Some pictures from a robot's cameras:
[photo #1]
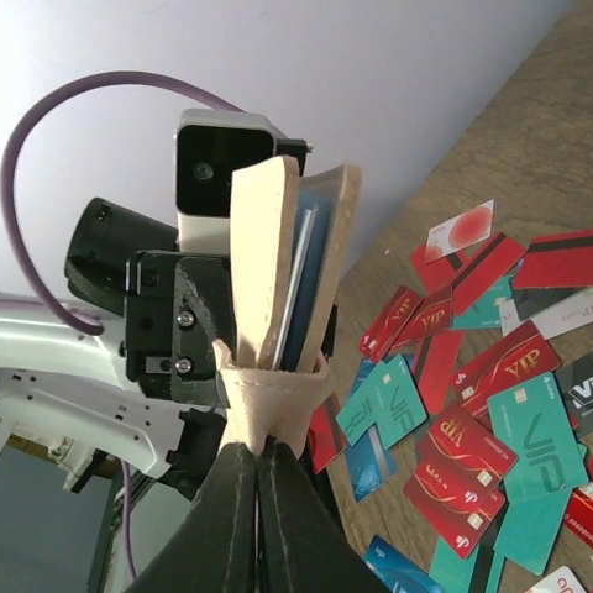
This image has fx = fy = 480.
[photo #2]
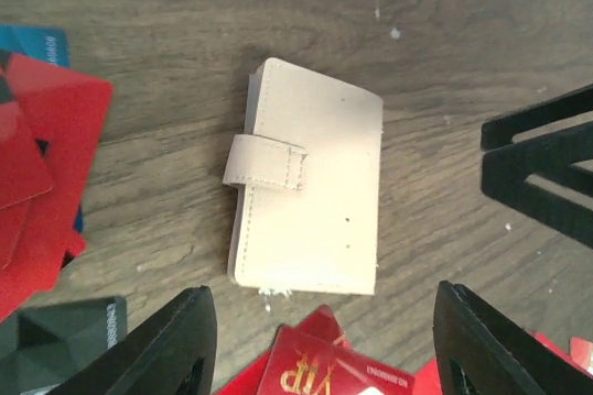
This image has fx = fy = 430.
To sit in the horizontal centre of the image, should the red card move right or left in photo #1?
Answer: left
